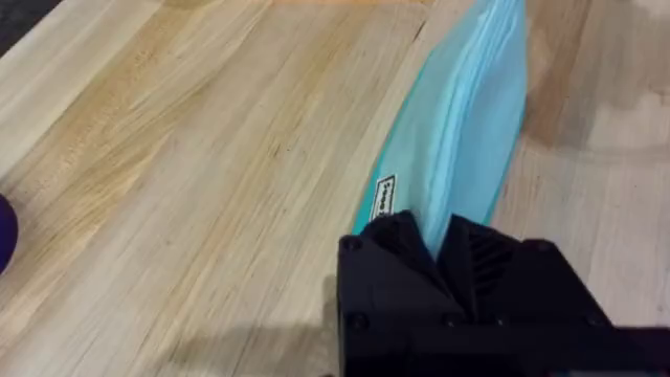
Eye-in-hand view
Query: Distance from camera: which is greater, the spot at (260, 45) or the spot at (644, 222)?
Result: The spot at (260, 45)
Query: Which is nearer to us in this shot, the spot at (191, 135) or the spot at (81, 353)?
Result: The spot at (81, 353)
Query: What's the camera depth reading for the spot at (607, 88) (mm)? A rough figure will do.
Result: 323mm
